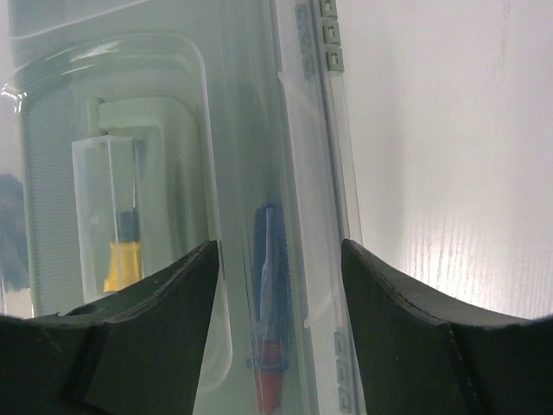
<question>If you stretched a string from the surface at column 24, row 121 straight to the surface at column 73, row 207, how long would it be?</question>
<answer>0.061 metres</answer>
<question>How much distance separates the camera from the surface at column 210, row 91?</question>
<answer>0.178 metres</answer>
<question>Estimate how far from the lens the surface at column 121, row 224 is.</question>
<answer>0.181 metres</answer>
<question>The surface at column 302, row 338 is it farther from camera than the surface at column 73, row 207? (Y/N)</question>
<answer>N</answer>
